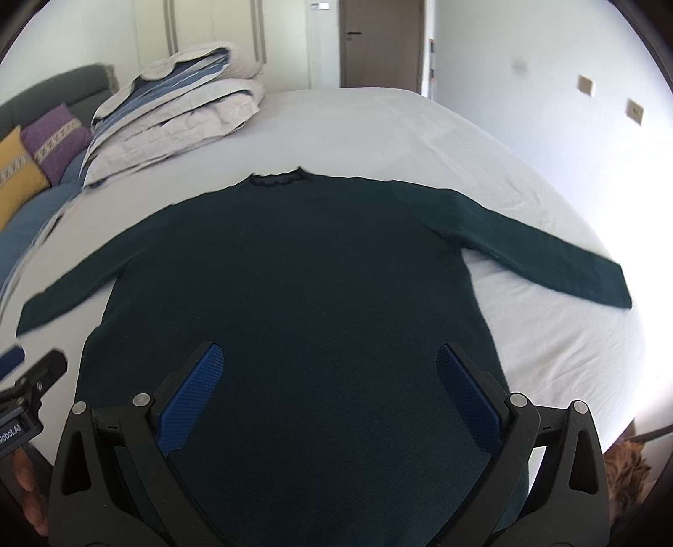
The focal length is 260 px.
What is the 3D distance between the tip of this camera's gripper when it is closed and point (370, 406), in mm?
110

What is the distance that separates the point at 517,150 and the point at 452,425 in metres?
1.667

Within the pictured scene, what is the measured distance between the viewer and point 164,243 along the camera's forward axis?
345 mm

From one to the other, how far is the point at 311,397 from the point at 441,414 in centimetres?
11.6

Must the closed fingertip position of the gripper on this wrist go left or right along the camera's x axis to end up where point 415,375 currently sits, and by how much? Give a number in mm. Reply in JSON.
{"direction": "right", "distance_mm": 73}

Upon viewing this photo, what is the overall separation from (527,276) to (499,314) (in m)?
0.088

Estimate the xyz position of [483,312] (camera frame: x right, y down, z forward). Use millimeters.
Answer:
(170, 45, 260)

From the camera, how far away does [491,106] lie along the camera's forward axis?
1.283 m

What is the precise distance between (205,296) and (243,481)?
20.7 centimetres

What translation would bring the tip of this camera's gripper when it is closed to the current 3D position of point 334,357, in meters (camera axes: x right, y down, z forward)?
(-0.001, 0.041, 0.103)

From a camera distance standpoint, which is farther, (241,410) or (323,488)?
(241,410)

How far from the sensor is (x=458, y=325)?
24.6 cm

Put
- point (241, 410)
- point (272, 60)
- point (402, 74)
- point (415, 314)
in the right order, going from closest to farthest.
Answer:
point (241, 410) < point (415, 314) < point (272, 60) < point (402, 74)

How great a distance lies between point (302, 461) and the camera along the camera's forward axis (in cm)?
16.9

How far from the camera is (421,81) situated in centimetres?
200.7

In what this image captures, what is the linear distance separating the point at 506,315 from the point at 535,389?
9.6 cm

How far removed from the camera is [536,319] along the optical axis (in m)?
0.245

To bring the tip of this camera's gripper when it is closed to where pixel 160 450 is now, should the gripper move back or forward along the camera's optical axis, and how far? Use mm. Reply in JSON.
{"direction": "back", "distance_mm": 83}

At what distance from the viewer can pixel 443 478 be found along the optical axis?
5.95 inches

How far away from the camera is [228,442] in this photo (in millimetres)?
175

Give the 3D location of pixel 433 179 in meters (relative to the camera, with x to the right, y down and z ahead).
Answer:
(0.189, -0.179, 0.448)

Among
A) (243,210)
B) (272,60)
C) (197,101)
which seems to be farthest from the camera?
(272,60)

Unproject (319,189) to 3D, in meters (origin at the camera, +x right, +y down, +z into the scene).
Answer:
(-0.025, -0.140, 0.423)

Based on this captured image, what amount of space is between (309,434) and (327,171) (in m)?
0.441

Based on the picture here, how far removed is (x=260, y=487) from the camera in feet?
0.494

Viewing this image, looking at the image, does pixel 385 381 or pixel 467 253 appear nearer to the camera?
pixel 385 381

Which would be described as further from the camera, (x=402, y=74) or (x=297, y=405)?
(x=402, y=74)
